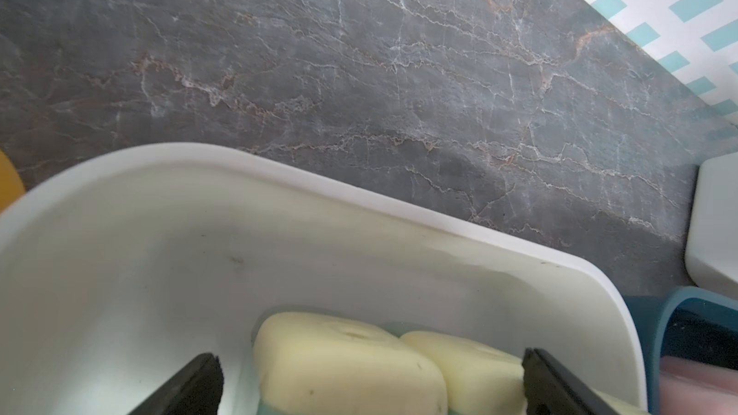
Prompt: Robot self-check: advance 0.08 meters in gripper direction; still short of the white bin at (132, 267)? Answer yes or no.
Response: no

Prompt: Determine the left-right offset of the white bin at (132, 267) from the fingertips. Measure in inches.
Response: left by 3.8 inches

